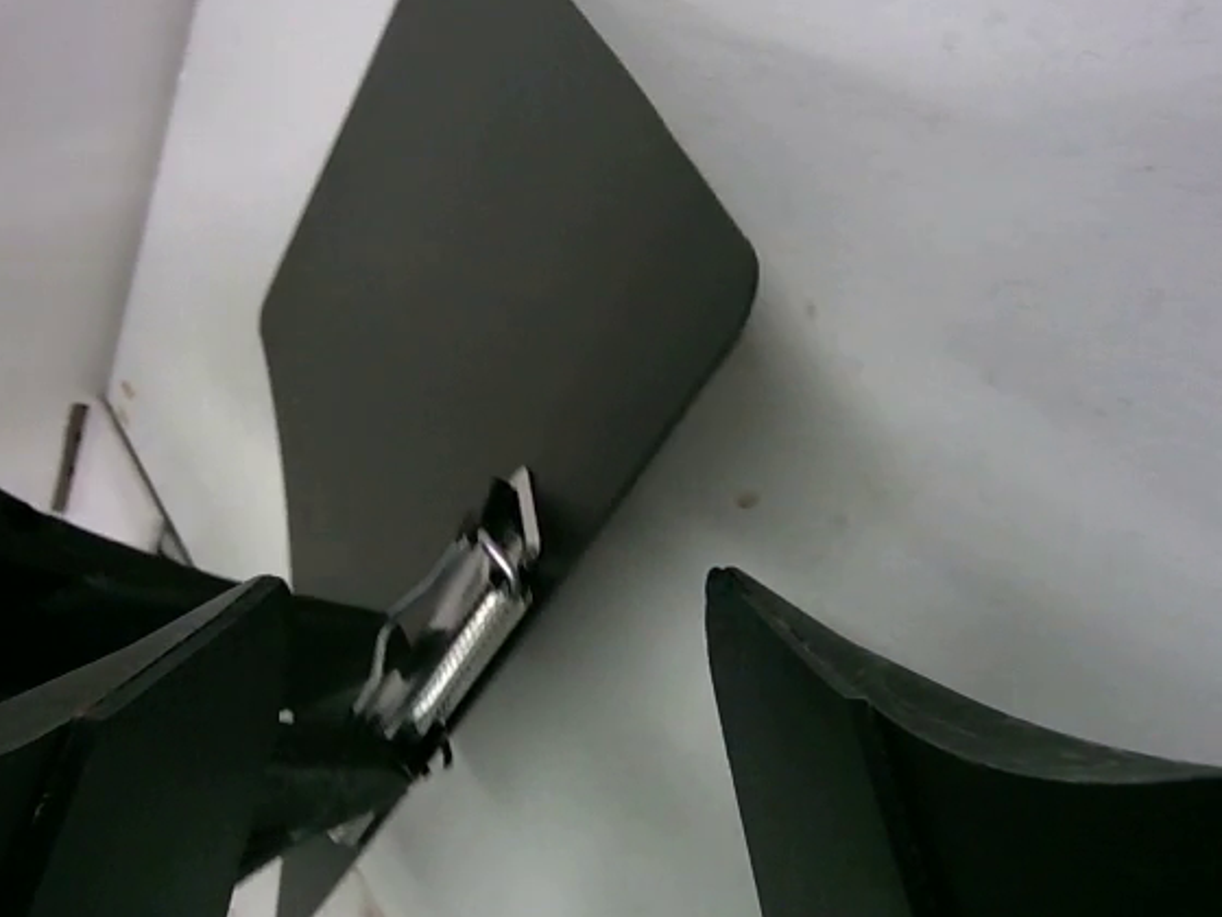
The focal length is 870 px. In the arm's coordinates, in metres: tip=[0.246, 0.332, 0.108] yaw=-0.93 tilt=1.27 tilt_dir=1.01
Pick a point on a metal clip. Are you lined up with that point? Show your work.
Metal clip: pixel (476, 586)
Going straight down, the gripper lands at: (497, 589)
Gap right in the image ≈ -0.007 m
Gap up in the image ≈ 0.001 m
Image right, in the arm's axes = (cos(yaw), sin(yaw)) = (cos(-0.93), sin(-0.93)) = (0.598, -0.802)
Image up, in the arm's axes = (-sin(yaw), cos(yaw)) = (0.802, 0.598)
Move = gap right · image right + gap up · image up = -0.007 · (0.598, -0.802) + 0.001 · (0.802, 0.598) = (-0.003, 0.006) m
New position = tip + move = (0.246, 0.332) + (-0.003, 0.006) = (0.243, 0.338) m
Distance to move = √((-0.003)² + 0.006²) = 0.007 m
Lined up (within 0.02 m)? 0.007 < 0.02, so yes
